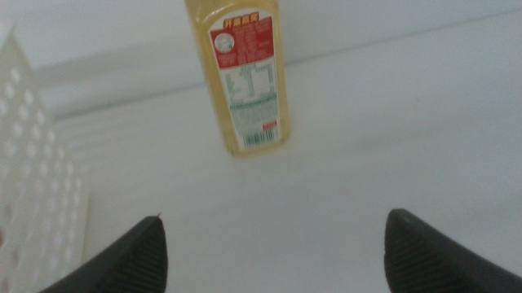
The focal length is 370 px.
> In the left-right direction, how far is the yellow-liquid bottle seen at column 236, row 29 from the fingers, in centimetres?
Roughly 1.9 centimetres left for the yellow-liquid bottle seen at column 236, row 29.
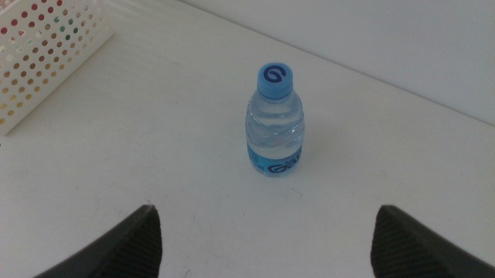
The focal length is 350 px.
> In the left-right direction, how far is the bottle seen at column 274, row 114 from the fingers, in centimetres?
Roughly 1.8 centimetres right for the bottle seen at column 274, row 114.
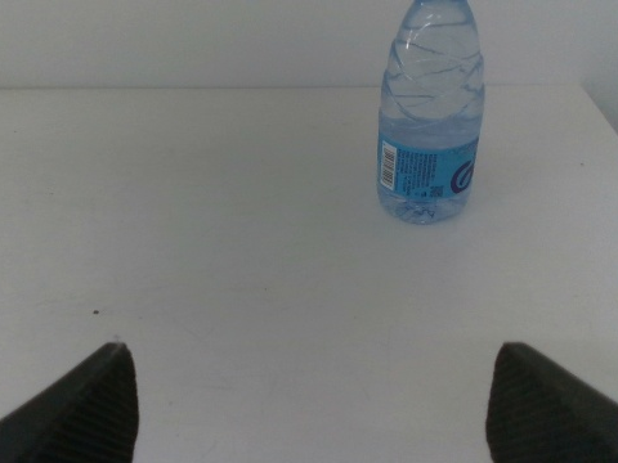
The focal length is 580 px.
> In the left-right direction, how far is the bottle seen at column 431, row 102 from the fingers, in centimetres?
Roughly 8.3 centimetres right for the bottle seen at column 431, row 102.
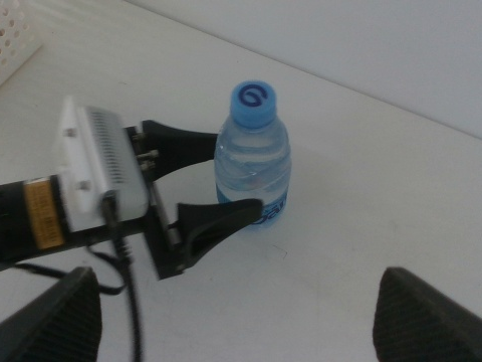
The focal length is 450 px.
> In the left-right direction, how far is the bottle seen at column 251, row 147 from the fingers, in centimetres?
Roughly 2.1 centimetres right for the bottle seen at column 251, row 147.
